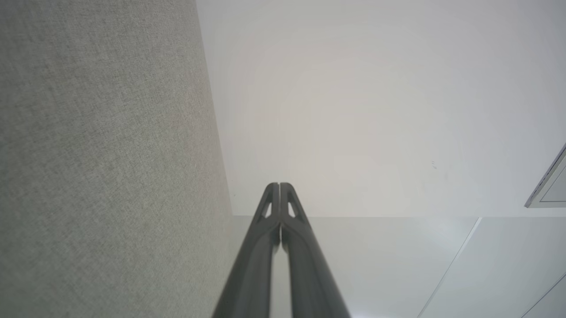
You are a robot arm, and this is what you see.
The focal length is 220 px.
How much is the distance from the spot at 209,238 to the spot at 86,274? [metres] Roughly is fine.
0.24 m
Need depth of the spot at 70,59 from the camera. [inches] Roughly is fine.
5 in
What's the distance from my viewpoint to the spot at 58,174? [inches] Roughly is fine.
5 in
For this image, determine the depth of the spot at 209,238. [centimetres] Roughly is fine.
38 cm
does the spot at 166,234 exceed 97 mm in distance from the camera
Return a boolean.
true
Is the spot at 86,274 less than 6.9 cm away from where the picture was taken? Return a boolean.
false
